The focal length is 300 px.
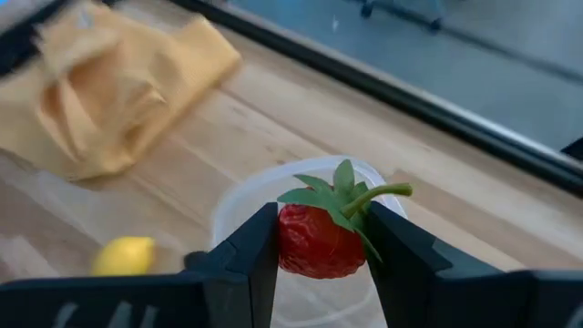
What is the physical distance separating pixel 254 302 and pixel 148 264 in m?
0.261

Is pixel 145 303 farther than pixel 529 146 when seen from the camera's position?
No

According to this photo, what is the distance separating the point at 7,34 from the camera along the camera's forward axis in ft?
1.496

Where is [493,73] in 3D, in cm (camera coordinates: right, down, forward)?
(103.5, -49.0, 154.3)

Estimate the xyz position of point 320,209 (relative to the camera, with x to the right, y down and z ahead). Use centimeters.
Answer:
(0.7, 1.4, 9.4)

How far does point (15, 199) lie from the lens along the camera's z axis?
338 mm

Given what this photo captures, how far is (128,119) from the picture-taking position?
331mm

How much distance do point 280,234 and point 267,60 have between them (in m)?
0.366

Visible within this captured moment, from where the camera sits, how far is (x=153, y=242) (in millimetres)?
305

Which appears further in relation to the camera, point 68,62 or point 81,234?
point 68,62

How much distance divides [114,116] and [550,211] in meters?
0.472

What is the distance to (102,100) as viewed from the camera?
361 mm

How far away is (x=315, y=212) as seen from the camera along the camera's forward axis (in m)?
0.094

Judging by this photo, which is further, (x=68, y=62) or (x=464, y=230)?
(x=68, y=62)

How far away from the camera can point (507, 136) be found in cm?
33.6

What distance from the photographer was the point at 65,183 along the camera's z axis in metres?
0.345

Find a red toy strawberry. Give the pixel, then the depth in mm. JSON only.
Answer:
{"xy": [319, 239], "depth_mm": 89}

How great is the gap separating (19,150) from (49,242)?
0.134m
